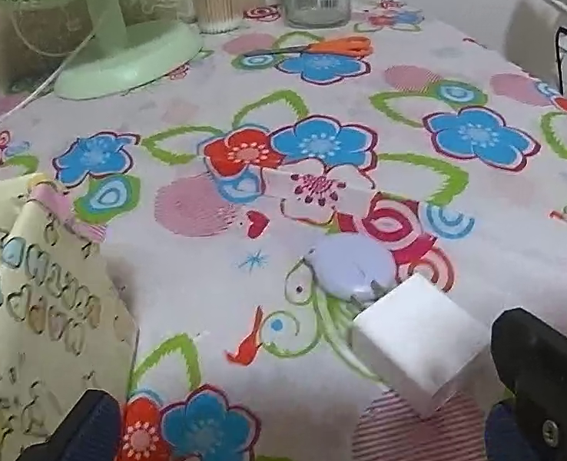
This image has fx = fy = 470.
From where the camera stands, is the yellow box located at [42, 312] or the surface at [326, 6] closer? Of the yellow box located at [42, 312] and the surface at [326, 6], the lower depth value goes to the yellow box located at [42, 312].
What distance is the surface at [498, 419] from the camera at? The distance between the lens and the surface at [498, 419] is 8.3 centimetres.
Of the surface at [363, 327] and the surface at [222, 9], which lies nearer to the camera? In the depth comparison of the surface at [363, 327] and the surface at [222, 9], the closer one is the surface at [363, 327].
